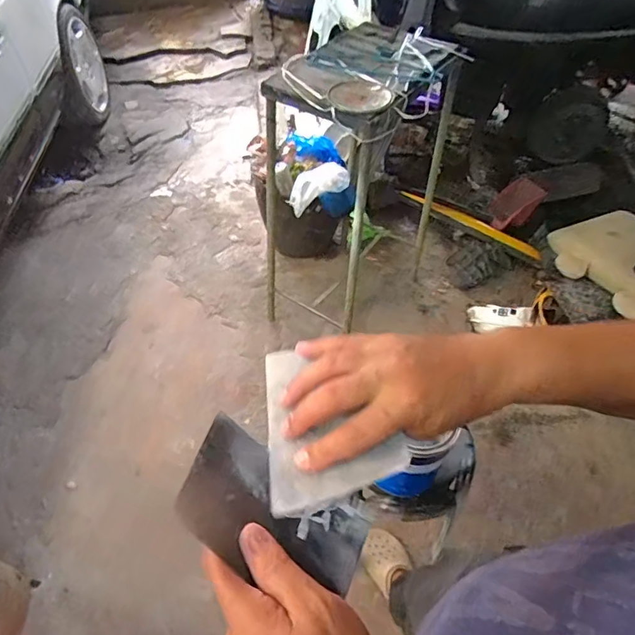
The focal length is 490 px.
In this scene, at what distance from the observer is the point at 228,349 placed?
1.84 m

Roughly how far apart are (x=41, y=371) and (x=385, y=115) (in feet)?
5.15

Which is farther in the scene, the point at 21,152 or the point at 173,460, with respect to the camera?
the point at 21,152

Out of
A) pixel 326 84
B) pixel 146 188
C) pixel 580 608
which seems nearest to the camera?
pixel 580 608

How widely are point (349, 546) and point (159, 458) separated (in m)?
1.46

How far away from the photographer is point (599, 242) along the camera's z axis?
4.861ft

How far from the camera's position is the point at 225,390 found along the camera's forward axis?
74.38 inches

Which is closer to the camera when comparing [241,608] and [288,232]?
[241,608]

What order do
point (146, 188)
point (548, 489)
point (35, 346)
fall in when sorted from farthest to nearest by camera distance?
1. point (146, 188)
2. point (35, 346)
3. point (548, 489)

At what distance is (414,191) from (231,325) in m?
1.06

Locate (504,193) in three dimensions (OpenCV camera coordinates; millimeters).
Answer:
(877, -582, 2378)

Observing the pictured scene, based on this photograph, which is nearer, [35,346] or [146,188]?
[35,346]

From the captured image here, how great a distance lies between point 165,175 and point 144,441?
1.61m

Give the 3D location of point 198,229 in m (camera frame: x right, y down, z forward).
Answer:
(-0.596, -0.437, 2.431)

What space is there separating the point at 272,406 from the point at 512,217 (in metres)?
2.22

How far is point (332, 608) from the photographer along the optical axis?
0.27 meters

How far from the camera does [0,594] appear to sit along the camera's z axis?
3.758 feet

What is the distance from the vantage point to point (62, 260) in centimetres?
223.6

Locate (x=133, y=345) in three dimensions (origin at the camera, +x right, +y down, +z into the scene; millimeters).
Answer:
(-752, 116, 1951)

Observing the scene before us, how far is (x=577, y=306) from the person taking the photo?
1476 millimetres

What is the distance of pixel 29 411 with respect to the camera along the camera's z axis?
1.74 metres

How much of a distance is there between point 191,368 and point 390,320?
0.85 meters

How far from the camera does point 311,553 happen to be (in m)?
0.33
